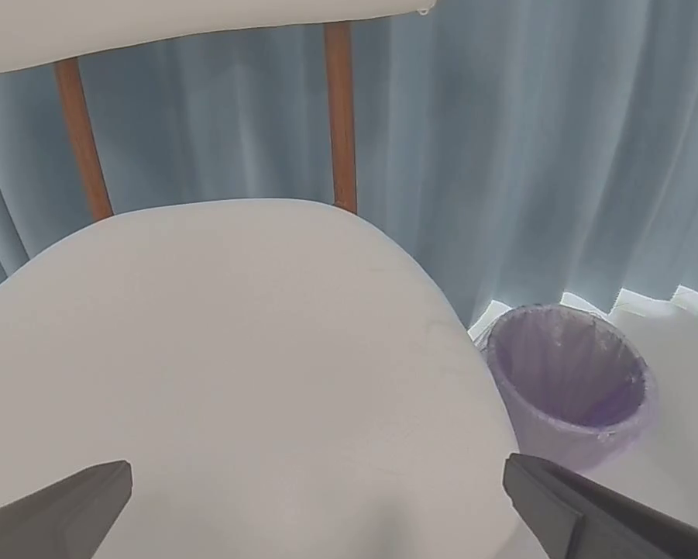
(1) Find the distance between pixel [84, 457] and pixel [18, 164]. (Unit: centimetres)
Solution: My estimate is 52.1 cm.
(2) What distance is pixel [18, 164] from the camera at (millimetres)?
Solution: I'd say 457 mm.
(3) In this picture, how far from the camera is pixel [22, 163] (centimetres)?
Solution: Approximately 45.9 cm.
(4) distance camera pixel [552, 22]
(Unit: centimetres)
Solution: Around 55.0 cm.
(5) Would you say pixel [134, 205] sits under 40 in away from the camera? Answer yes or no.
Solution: yes
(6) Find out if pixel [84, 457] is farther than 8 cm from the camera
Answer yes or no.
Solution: yes
